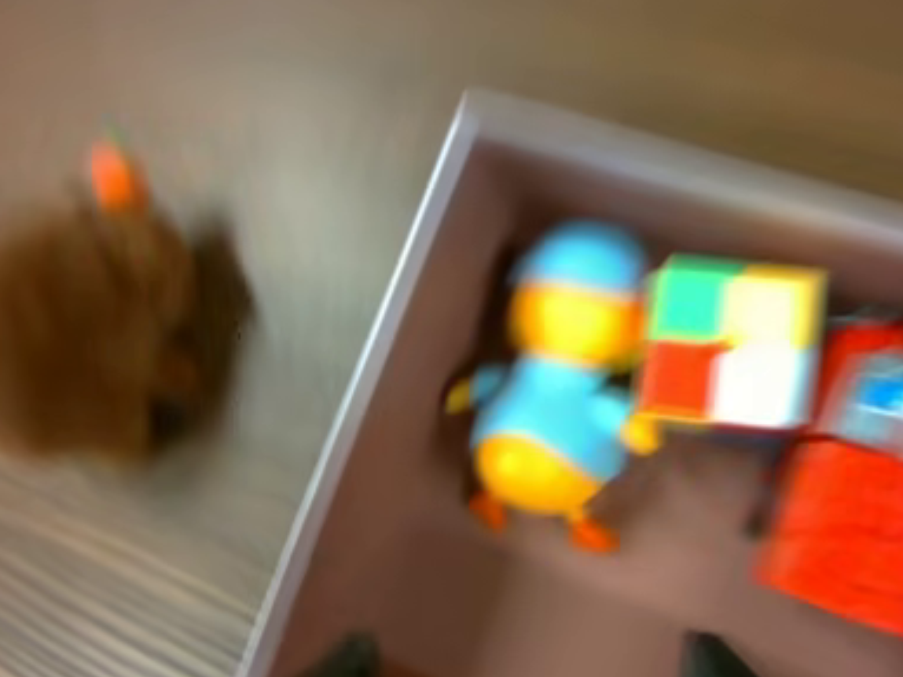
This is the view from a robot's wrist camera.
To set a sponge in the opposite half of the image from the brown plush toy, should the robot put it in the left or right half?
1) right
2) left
1
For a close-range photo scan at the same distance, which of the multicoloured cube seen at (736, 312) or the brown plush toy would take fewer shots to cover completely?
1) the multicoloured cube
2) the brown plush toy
1
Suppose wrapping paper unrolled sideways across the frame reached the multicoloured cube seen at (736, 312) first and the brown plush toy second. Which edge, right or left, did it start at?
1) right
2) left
1
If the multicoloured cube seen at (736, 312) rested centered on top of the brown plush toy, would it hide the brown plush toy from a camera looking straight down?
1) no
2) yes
1
